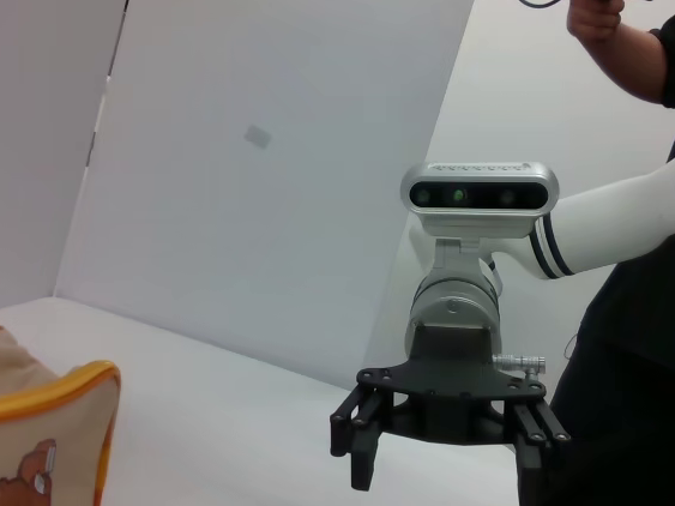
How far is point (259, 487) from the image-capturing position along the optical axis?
586 mm

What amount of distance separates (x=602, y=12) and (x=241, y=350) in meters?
0.592

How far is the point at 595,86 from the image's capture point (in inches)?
69.62

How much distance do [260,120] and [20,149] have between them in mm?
280

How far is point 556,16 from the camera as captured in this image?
5.811 feet

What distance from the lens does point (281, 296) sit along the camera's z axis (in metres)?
0.914

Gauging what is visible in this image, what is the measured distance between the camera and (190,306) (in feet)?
3.042

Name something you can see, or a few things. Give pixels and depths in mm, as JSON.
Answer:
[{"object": "bag", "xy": [25, 447], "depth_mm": 326}]

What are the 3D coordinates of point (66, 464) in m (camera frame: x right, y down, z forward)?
(-0.135, 0.106, 0.364)

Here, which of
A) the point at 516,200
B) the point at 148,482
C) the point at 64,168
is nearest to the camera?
the point at 516,200

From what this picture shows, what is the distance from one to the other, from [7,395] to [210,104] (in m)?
0.641

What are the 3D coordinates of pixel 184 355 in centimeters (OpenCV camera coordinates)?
(-17.8, 11.9, 84.4)

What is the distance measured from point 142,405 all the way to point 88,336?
0.179 meters

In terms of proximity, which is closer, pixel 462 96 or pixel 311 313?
pixel 311 313

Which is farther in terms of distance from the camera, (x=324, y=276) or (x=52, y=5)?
(x=324, y=276)

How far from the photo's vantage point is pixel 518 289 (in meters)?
1.837

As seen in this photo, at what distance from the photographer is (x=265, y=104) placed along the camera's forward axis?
907 mm

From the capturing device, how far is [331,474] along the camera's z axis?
0.651m
